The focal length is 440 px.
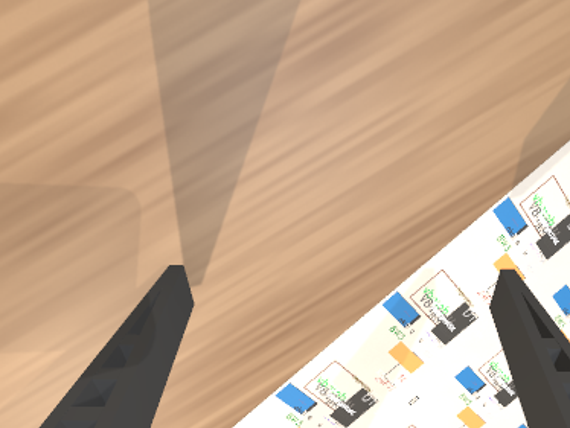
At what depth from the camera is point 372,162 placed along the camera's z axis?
0.139 m

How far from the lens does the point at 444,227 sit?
0.150 metres

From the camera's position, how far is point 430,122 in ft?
0.446

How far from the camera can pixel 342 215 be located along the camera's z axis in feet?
0.473

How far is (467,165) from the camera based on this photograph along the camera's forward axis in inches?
5.62

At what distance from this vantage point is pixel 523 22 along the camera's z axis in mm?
128

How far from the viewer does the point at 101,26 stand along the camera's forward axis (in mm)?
119

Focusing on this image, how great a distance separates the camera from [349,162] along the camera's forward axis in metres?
0.138

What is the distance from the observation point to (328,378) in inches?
6.59
